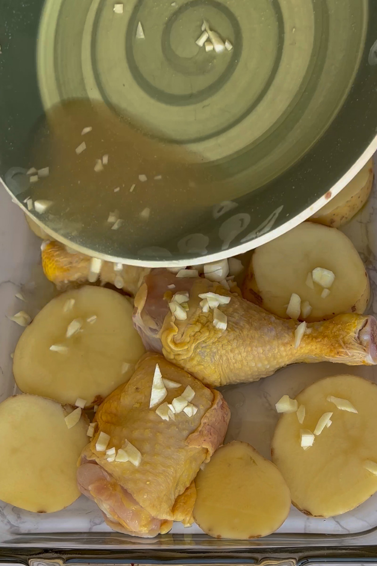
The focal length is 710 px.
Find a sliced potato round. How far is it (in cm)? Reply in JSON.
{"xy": [79, 350], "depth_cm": 38.4}
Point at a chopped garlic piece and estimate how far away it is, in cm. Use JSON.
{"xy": [157, 388], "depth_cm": 34.9}
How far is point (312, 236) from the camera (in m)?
0.38
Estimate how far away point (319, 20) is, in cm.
32.4
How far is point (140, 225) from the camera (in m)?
0.33
